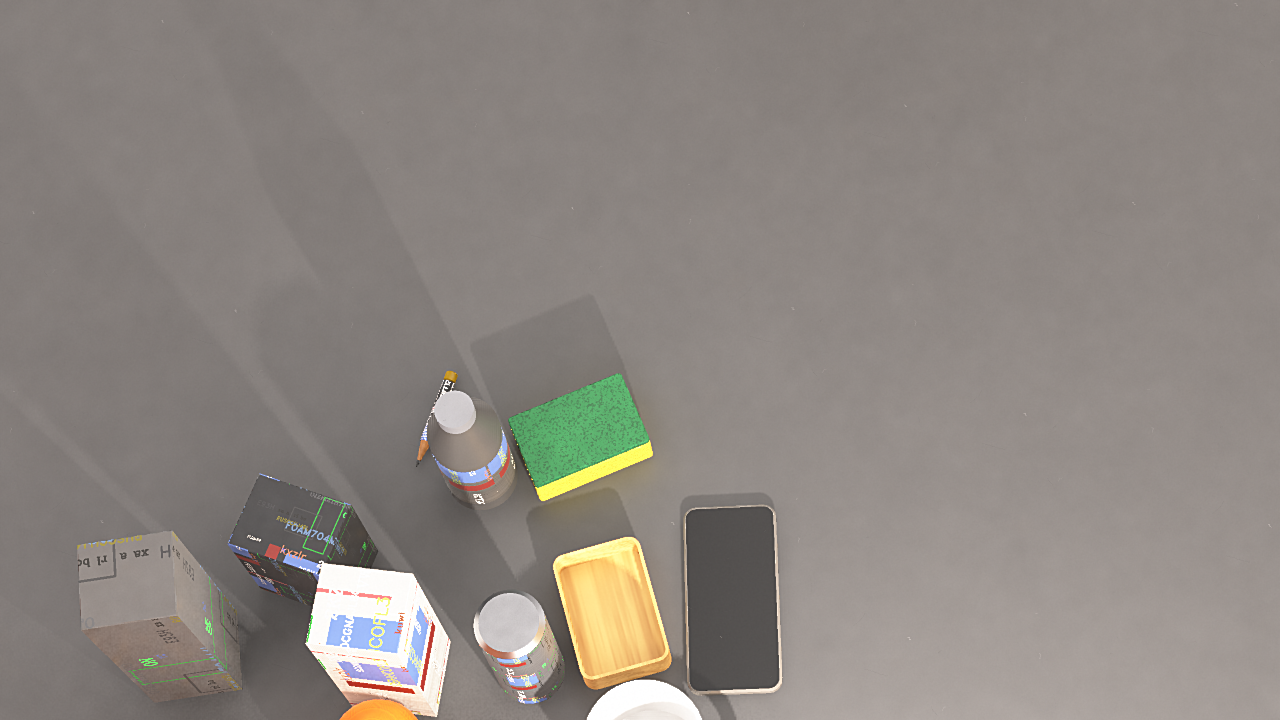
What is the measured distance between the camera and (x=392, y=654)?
1810 mm

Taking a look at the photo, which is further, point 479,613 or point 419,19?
point 419,19

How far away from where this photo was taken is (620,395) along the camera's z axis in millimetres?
2019

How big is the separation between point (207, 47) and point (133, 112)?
0.284 ft

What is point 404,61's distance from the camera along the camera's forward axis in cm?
219.8

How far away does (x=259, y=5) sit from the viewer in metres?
2.23

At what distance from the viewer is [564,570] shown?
6.575 ft

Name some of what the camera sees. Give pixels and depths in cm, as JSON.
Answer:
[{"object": "can", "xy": [519, 646], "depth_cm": 184.7}]

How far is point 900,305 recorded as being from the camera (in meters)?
2.07

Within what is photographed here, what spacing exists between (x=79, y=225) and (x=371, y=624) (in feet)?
1.78

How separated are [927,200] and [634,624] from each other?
1.423ft

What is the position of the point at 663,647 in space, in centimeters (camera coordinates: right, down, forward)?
(1.8, 22.3, 197.3)

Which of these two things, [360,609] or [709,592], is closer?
[360,609]

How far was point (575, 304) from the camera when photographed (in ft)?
6.87

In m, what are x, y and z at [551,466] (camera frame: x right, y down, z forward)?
(-0.070, 0.084, 2.001)

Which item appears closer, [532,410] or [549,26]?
[532,410]

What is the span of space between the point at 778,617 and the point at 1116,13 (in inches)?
23.83

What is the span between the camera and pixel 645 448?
2.02 m
